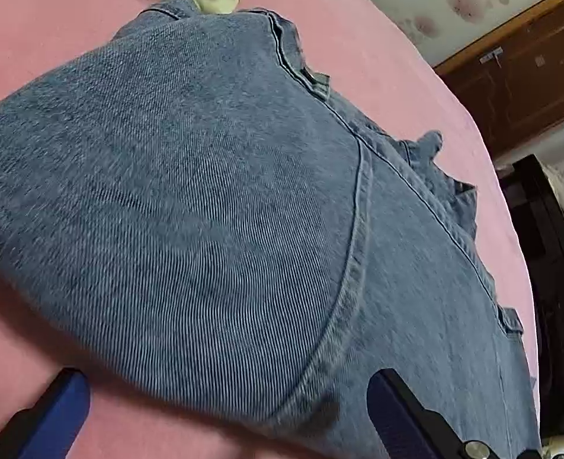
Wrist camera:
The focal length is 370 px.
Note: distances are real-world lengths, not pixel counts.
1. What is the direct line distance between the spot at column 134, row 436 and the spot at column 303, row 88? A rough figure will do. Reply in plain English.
The spot at column 134, row 436 and the spot at column 303, row 88 sit about 8 inches from each other.
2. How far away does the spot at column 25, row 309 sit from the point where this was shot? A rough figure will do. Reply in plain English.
Seen from the camera, the spot at column 25, row 309 lies at a depth of 3 inches.
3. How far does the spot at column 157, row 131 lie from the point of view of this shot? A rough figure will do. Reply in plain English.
The spot at column 157, row 131 lies at roughly 5 inches from the camera.
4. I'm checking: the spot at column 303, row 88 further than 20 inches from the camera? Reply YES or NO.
NO
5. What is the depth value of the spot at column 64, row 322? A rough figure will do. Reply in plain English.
The camera's distance to the spot at column 64, row 322 comes out to 3 inches.
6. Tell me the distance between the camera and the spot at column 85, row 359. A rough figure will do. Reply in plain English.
The estimated depth of the spot at column 85, row 359 from the camera is 4 inches.
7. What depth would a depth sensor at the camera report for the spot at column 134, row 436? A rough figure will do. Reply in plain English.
In camera coordinates, the spot at column 134, row 436 has a depth of 3 inches.
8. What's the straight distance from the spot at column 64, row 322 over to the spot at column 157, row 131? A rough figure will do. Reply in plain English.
The estimated distance from the spot at column 157, row 131 to the spot at column 64, row 322 is 3 inches.
